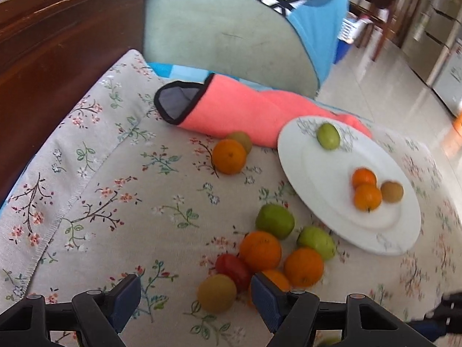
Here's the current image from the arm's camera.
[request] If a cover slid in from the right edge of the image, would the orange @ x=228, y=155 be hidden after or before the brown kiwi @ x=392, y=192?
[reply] after
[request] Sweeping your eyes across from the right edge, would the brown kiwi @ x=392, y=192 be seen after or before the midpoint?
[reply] before
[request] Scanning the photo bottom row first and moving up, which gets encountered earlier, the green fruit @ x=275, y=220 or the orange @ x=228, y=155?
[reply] the green fruit
